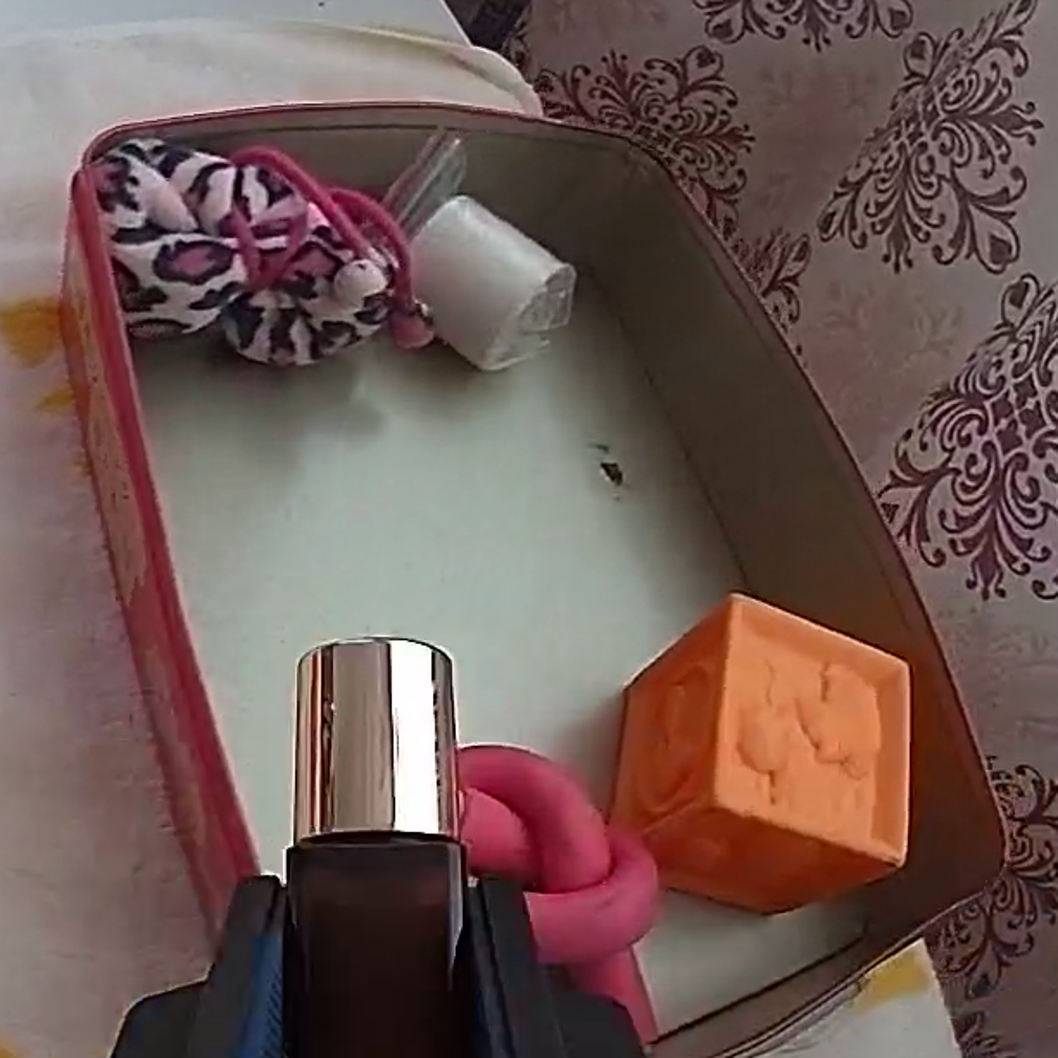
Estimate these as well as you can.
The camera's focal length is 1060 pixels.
[request] Picture a shutter sliding up over the image from the bottom. Which gets covered first: the leopard-print scrunchie or the shiny rose-gold cap near (377, 741)?
[reply] the shiny rose-gold cap
[request] If the robot pushed the orange cube near (772, 756) sideways toward the shiny rose-gold cap near (377, 741), would it push to the left or right, as seen by the camera?
[reply] left
[request] If this photo were rotated 180 degrees, which side of the white roll would the leopard-print scrunchie be on: right or left?
[reply] right
[request] If the orange cube near (772, 756) were moved slightly leftward in the frame, would it get farther from the white roll in the image?
[reply] no
[request] To drag the leopard-print scrunchie away from the centre of the photo, which way should it be pulled, right or left?
[reply] left
[request] In pixel coordinates where y counts downward from the top row, which of the leopard-print scrunchie or the orange cube near (772, 756) has the smaller y value?
[reply] the leopard-print scrunchie
